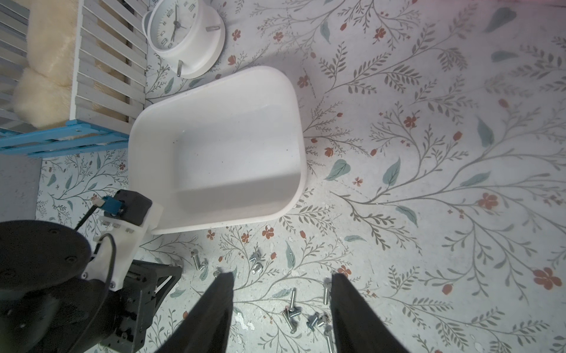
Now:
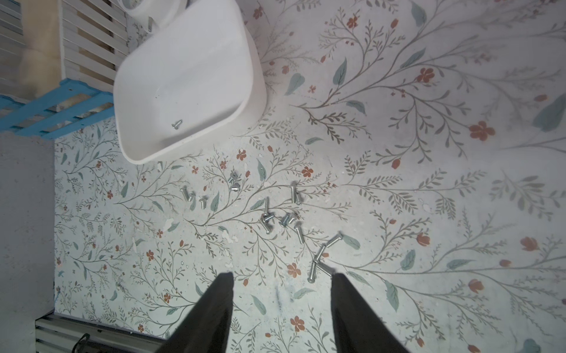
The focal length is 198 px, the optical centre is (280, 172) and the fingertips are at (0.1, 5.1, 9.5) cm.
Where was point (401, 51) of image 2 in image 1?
[463, 168]
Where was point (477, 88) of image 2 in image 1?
[545, 231]
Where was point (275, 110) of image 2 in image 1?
[313, 192]
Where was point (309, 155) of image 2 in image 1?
[348, 253]
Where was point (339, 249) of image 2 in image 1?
out of view
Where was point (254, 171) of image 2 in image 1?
[281, 254]
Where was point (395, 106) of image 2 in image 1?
[452, 225]
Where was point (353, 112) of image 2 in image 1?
[403, 219]
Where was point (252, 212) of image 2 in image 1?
[274, 300]
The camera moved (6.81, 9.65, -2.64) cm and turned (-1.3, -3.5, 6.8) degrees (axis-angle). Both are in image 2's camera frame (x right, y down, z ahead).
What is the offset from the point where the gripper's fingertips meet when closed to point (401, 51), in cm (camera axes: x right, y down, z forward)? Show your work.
Same point in image 1: (463, 168)
Lens distortion: small, but non-square pixels can throw off triangulation
Estimated depth ≈ 22.6 cm
Right of the camera ≈ 13.9 cm
Down from the camera ≈ -12.9 cm
Offset = (right, down, depth) - fingertips = (13.9, -12.9, 22.6) - (0.1, 5.1, 9.5) = (13.8, -18.0, 13.1) cm
Is that point where the fingertips would close? no
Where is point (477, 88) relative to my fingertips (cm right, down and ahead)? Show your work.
Same point in image 1: (545, 231)
Lens distortion: small
With the camera's turn undone = (545, 231) rotated by (1.3, 3.5, -6.8) degrees = (586, 196)
Disparity in x = 586 - 477 = 109 px
Pixels from centre = 586 - 280 = 306 px
Depth = (focal length × move right - pixels from centre × move ahead) / disparity = (198 × 6.81 - 306 × (-2.64)) / 109 = (1348.38 - (-807.84)) / 109 = 2156.22 / 109 = 19.8 cm
Right of the camera ≈ 19.8 cm
Down from the camera ≈ -7.8 cm
Offset = (right, down, depth) - fingertips = (19.8, -7.8, 19.8) - (0.1, 5.1, 9.5) = (19.7, -12.9, 10.3) cm
Is that point where the fingertips would close? no
